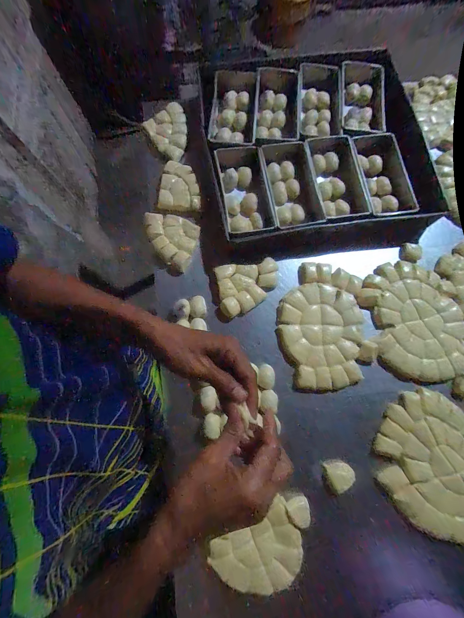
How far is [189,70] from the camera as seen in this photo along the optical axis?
1.851 ft

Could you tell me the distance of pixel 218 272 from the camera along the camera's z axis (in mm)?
517

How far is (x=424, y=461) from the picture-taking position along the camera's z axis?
0.454 m

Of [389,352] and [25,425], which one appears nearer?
[25,425]

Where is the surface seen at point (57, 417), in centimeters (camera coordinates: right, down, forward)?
(-16.2, 10.1, 23.9)

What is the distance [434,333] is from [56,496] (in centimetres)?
63.3

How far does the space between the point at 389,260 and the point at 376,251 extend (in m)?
0.033

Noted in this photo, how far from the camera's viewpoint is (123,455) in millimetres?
330

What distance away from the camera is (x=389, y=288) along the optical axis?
1.709ft

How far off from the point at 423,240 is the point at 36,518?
0.734 meters

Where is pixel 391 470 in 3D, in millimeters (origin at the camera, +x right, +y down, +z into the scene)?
(282, 287, 456)

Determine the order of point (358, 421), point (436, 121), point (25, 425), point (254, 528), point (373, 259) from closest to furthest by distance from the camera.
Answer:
1. point (25, 425)
2. point (254, 528)
3. point (358, 421)
4. point (373, 259)
5. point (436, 121)

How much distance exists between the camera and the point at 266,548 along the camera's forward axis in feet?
1.363

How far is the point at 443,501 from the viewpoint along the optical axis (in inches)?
17.18

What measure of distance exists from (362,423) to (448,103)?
0.782 meters

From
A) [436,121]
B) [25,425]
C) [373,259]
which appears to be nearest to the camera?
[25,425]

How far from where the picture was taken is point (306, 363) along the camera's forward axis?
49.3 cm

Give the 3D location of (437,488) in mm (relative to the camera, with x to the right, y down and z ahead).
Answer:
(353, 308, 442)

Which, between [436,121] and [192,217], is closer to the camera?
[192,217]

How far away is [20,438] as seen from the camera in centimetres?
19.8

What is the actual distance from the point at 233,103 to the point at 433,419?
79.4 centimetres

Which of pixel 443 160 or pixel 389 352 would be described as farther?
pixel 443 160

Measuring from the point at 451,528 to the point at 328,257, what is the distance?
1.690 feet
